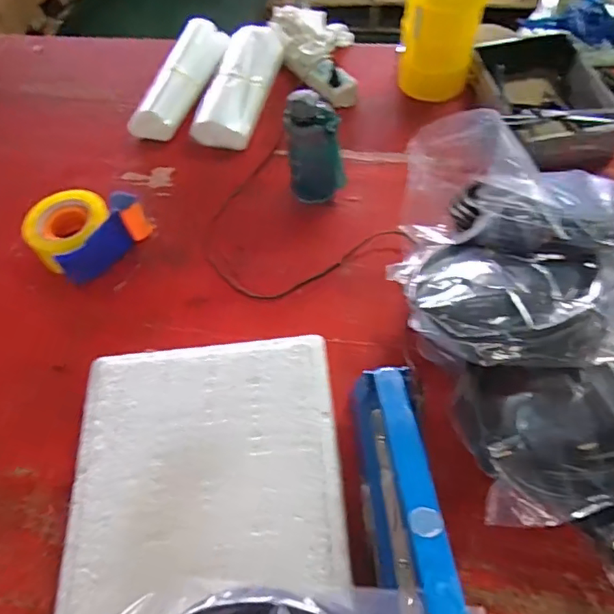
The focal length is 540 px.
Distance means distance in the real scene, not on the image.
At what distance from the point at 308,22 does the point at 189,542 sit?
2.912 ft

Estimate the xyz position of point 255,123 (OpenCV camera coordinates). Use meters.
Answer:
(-0.085, -0.303, 0.892)

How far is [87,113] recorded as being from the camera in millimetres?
1055

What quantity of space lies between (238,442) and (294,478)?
0.238 ft

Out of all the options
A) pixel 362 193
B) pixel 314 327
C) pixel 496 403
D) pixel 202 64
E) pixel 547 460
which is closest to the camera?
pixel 547 460

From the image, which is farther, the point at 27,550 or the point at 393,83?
the point at 393,83

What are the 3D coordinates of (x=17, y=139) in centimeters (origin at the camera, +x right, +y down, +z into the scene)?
(-53.0, -30.6, 98.8)

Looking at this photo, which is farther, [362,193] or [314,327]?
[362,193]

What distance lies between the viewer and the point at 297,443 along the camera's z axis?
0.570 m

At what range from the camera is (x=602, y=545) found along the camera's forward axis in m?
0.517

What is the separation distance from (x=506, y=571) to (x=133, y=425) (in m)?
0.425

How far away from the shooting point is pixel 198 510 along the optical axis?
544 millimetres

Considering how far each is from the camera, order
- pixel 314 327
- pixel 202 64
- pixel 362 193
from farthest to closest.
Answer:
1. pixel 202 64
2. pixel 362 193
3. pixel 314 327

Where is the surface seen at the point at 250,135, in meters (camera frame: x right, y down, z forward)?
(-0.093, -0.282, 0.885)

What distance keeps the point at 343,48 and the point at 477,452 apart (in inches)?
31.18

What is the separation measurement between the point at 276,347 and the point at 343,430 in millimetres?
127

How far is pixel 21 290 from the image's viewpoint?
0.881m

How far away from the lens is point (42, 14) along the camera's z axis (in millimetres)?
1895

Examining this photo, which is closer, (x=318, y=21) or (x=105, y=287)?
(x=105, y=287)

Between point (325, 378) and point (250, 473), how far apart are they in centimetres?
13.5

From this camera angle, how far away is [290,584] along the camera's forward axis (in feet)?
1.642

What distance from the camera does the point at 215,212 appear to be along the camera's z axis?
0.800 metres

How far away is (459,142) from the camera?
2.240 feet
